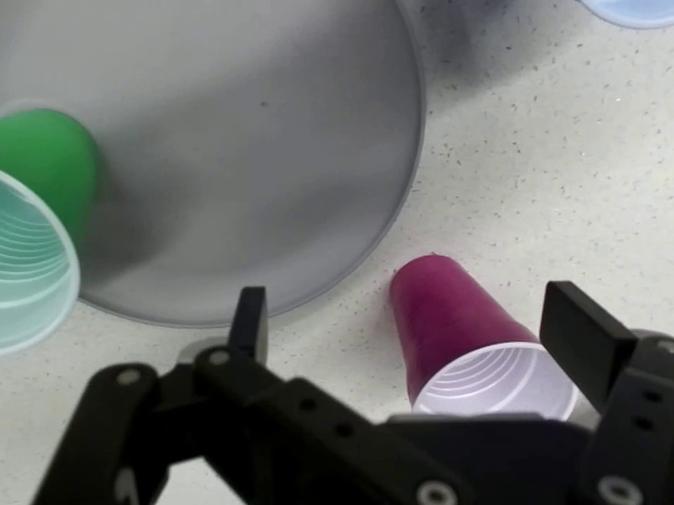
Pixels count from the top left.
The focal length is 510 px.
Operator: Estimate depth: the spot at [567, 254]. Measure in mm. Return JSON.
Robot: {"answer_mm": 389}
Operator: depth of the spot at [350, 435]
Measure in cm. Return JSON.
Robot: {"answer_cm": 8.3}
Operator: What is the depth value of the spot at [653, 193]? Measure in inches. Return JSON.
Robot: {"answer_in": 14.7}
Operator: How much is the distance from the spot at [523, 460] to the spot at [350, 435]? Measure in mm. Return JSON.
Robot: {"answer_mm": 28}
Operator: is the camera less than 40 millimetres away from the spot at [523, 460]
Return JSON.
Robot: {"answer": false}
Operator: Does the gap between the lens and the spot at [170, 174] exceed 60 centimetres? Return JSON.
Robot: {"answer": false}
